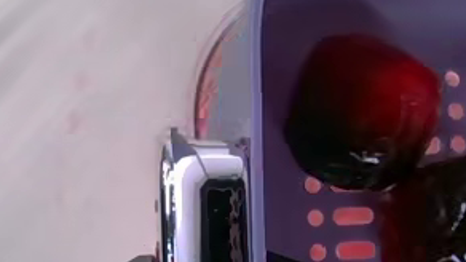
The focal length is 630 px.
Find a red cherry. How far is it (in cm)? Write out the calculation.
Position in the image: (363, 117)
Endpoints: (336, 184), (388, 45)
Size in pixels = √((388 - 336)² + (184 - 45)²) = 148 px
True size ≈ 2.8 cm
Depth = focal length · true size / size in pixels = 630 · 2.8 / 148 = 11.9 cm
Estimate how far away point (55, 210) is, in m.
0.218
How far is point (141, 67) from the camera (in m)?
0.227
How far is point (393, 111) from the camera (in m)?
0.116
